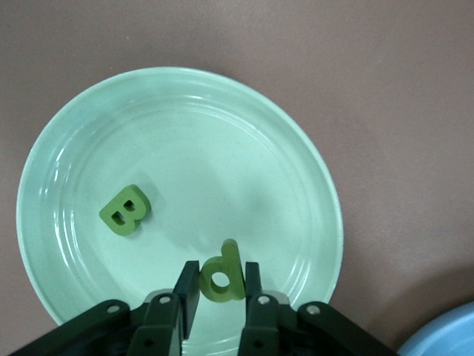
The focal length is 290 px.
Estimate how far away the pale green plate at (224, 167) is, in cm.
17.2
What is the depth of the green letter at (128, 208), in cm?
18.7
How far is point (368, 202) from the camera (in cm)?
18.3
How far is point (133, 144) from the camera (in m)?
0.183
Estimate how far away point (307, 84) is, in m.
0.174
